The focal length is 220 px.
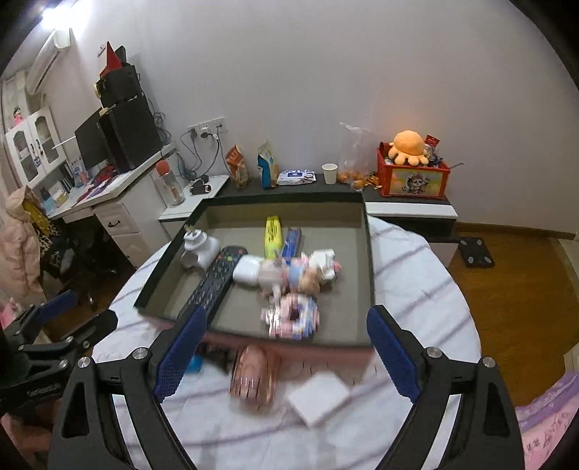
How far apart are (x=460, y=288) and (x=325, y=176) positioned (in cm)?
94.4

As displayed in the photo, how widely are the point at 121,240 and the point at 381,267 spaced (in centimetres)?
126.5

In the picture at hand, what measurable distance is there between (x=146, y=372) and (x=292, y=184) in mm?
1096

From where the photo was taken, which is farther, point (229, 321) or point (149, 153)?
point (149, 153)

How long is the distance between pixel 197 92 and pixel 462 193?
1.610 meters

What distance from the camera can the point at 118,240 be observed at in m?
1.000

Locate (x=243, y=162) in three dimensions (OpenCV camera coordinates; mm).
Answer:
(-224, -465, 1130)

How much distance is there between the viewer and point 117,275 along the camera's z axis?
1.470m

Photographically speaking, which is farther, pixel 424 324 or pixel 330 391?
pixel 424 324

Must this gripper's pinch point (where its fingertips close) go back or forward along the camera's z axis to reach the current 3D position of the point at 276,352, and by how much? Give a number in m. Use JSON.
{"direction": "forward", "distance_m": 0.072}

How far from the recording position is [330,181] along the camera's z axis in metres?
1.046

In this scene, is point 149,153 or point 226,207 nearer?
point 226,207

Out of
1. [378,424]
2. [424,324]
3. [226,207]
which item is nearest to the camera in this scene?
[378,424]

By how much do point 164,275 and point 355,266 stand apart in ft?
0.886

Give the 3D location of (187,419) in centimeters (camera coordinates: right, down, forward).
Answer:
(-10.8, 19.0, 17.6)

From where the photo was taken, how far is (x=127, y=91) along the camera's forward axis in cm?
71.6

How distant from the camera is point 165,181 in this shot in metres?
0.994

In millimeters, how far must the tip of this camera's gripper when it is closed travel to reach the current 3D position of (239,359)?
117

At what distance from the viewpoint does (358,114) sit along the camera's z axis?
0.877m

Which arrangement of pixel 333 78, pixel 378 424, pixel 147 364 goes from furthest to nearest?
pixel 333 78 → pixel 378 424 → pixel 147 364

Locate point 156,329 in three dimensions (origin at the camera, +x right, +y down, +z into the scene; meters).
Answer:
(-0.184, 0.116, 0.266)

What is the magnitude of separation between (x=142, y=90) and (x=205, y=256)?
4.339 feet

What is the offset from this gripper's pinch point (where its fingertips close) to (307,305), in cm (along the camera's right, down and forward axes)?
(2.2, 2.5, 10.7)

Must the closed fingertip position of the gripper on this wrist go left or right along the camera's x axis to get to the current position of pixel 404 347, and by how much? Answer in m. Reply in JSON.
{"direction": "right", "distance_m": 0.047}

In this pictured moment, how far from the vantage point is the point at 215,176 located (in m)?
1.254

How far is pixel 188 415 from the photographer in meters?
0.179

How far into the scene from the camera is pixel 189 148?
1138mm
